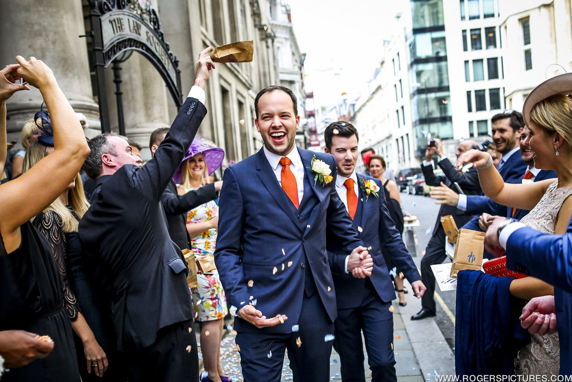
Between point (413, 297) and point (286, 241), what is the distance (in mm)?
5557

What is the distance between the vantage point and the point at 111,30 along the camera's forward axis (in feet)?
16.9

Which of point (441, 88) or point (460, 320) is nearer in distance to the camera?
point (460, 320)

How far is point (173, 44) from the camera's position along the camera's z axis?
1217 centimetres

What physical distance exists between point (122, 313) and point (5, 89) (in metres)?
1.40

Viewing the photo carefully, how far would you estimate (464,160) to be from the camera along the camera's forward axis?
2820 millimetres

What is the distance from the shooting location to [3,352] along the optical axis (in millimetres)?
1639

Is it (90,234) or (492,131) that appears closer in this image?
(90,234)

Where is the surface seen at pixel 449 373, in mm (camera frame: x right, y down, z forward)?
(1657, 1860, 4392)

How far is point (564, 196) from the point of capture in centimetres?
220

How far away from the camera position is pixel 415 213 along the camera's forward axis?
65.2ft

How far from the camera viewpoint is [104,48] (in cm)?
485

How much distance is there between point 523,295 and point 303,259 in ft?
4.18

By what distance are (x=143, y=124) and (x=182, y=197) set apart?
5715mm

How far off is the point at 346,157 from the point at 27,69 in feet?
8.60

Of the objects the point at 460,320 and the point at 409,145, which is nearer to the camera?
the point at 460,320

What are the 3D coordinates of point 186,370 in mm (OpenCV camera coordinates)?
(-620, 1124, 2704)

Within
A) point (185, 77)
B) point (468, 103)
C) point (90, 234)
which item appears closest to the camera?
point (90, 234)

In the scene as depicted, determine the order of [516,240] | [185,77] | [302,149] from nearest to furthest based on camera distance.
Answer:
[516,240] → [302,149] → [185,77]

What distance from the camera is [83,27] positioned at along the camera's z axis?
6.30 m

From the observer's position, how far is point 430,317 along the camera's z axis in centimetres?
634

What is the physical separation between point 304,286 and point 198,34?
36.9 feet

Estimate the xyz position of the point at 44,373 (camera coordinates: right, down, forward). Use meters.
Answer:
(-1.15, 0.87, 2.06)
